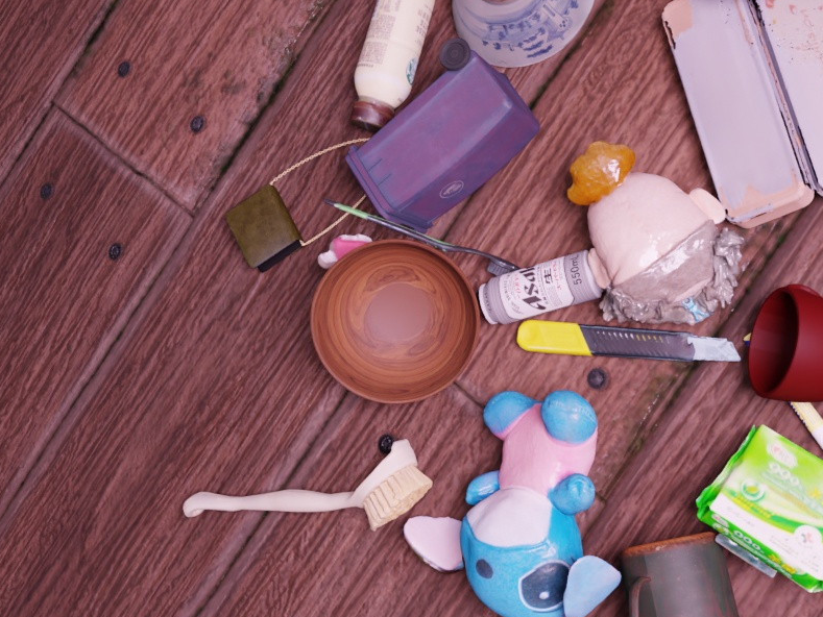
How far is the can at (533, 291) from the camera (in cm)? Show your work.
Edge pixels: (478, 303), (603, 268)
Physical size across the line of sight ≈ 11.4 cm
Size in the image = √((603 - 478)² + (303 - 268)²) = 130 px
Focal length ≈ 960 px
Distance = focal length · physical size / size in the image = 960 · 11.4 / 130 = 84.2 cm
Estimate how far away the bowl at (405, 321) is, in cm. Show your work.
Edge pixels: (309, 319), (480, 319)
Physical size across the line of sight ≈ 15.5 cm
Size in the image = 480 - 309 = 171 px
Distance = focal length · physical size / size in the image = 960 · 15.5 / 171 = 87.0 cm
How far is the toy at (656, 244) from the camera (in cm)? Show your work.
Edge pixels: (622, 145), (622, 321)
Physical size across the line of sight ≈ 14.7 cm
Size in the image = 321 - 145 = 176 px
Distance = focal length · physical size / size in the image = 960 · 14.7 / 176 = 80.2 cm
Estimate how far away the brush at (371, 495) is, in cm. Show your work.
Edge pixels: (185, 515), (415, 454)
Physical size across the line of sight ≈ 22.3 cm
Size in the image = √((415 - 185)² + (515 - 454)²) = 238 px
Distance = focal length · physical size / size in the image = 960 · 22.3 / 238 = 89.9 cm
